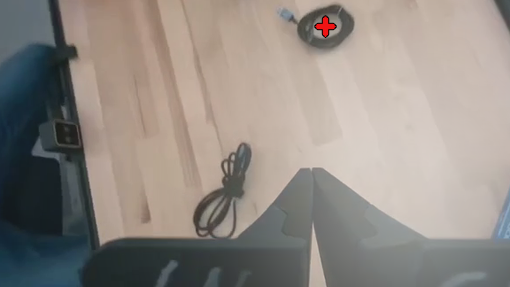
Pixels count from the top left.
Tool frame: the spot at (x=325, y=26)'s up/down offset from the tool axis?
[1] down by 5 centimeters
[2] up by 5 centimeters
2
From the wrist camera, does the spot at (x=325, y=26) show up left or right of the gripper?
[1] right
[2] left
1
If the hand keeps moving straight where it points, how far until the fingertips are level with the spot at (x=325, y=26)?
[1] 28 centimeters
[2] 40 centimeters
2
